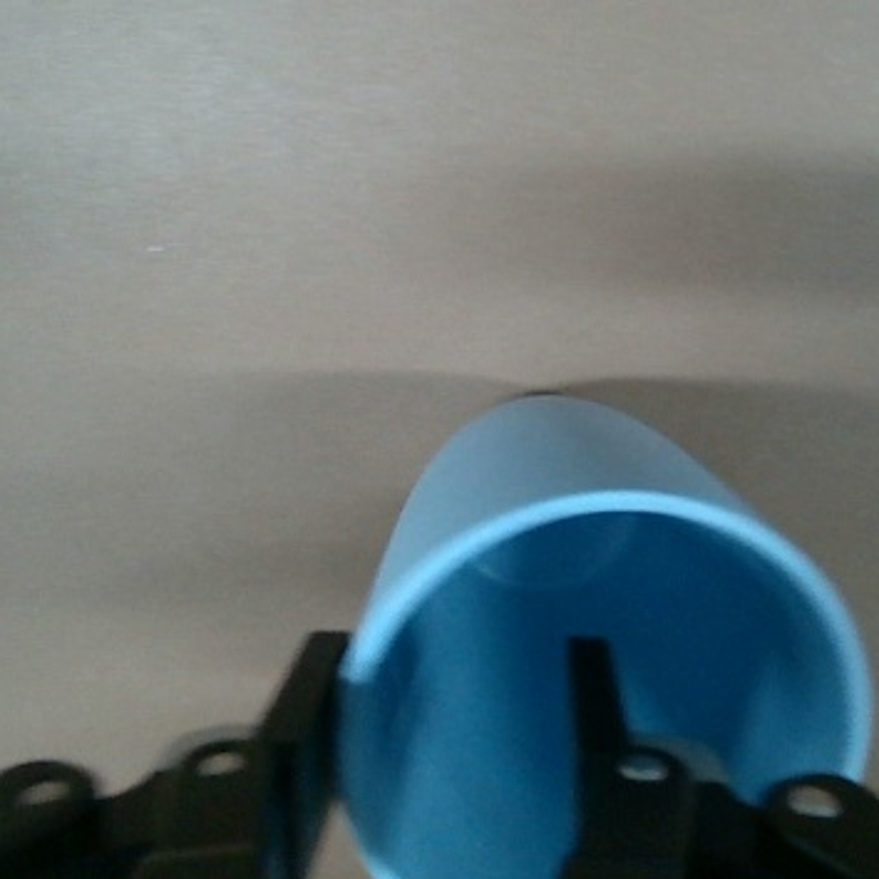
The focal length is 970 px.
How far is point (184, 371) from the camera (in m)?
0.23
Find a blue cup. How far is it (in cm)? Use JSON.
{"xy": [463, 706], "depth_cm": 19.4}
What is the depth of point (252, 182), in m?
0.23
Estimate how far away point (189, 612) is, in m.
0.25
